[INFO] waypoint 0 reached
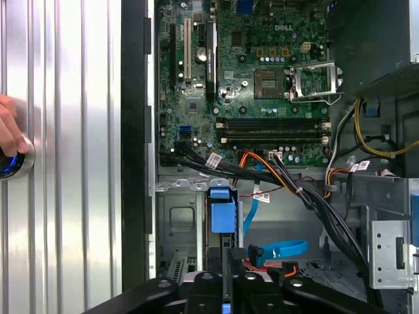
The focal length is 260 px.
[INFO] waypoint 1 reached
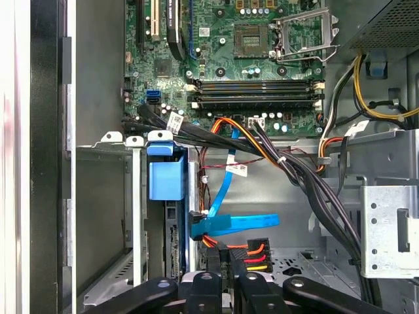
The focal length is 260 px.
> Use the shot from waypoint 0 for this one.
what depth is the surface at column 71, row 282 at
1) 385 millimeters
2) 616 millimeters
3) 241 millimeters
1
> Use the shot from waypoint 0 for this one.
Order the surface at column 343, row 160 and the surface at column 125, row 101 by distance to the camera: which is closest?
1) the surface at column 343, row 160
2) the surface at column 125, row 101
2
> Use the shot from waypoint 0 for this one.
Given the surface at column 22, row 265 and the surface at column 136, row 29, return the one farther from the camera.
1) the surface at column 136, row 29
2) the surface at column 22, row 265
2
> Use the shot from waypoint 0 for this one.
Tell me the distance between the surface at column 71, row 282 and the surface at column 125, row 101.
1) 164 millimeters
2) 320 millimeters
2
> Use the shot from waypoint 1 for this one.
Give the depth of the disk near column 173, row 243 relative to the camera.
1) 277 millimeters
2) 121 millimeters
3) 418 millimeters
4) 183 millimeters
4
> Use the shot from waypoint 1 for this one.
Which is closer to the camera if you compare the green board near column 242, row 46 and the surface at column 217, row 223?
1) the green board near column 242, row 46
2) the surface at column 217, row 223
2
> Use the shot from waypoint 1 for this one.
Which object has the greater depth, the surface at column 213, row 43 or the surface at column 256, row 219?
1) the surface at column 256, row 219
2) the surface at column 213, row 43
2
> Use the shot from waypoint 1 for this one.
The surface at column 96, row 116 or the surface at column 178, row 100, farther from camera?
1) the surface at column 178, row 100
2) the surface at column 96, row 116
1
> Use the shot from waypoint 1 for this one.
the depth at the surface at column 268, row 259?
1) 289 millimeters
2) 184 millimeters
2
